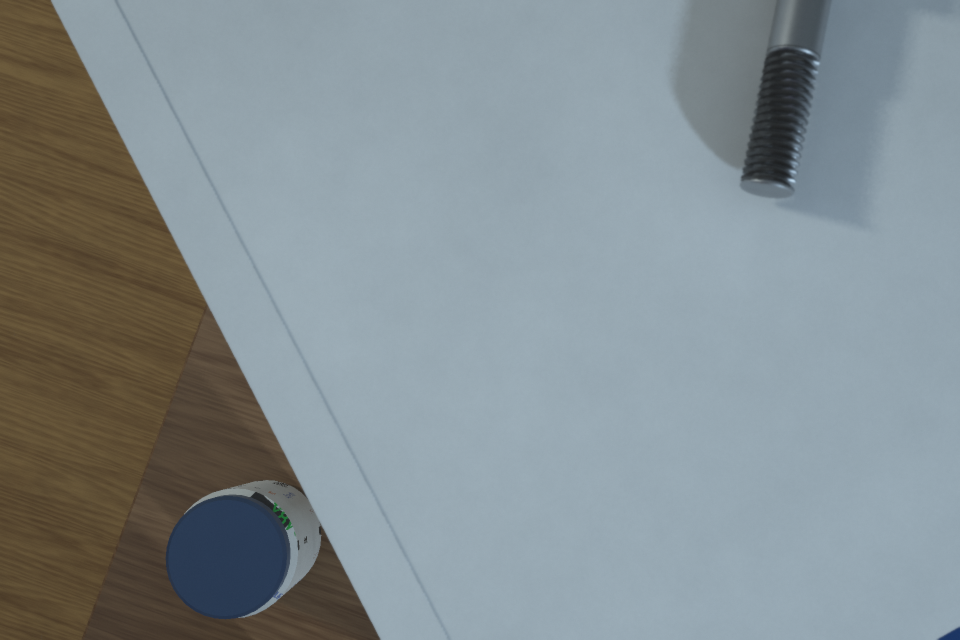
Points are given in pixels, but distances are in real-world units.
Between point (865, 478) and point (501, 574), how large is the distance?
0.272 ft

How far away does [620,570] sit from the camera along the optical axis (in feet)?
0.751

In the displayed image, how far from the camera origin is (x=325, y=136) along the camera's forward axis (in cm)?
23.8

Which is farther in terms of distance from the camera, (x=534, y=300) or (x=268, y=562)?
(x=268, y=562)

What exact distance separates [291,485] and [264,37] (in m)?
0.468

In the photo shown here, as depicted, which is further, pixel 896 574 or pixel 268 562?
pixel 268 562

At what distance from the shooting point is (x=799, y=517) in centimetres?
23.0

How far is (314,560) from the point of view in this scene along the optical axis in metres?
0.654

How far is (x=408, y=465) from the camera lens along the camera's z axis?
231 millimetres

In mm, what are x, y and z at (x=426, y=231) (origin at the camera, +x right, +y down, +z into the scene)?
(-12, -20, 236)

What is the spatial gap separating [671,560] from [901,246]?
8.7 centimetres

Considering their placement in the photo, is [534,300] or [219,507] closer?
[534,300]

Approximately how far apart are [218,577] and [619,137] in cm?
40.2

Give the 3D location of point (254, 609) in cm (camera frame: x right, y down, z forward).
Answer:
(-11.9, 15.3, 55.5)

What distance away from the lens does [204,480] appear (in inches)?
26.41

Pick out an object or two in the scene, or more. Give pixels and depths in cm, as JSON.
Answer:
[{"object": "bolt", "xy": [785, 97], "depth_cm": 22.5}]

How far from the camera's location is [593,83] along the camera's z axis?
9.43 inches

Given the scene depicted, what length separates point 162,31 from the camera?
9.47 inches
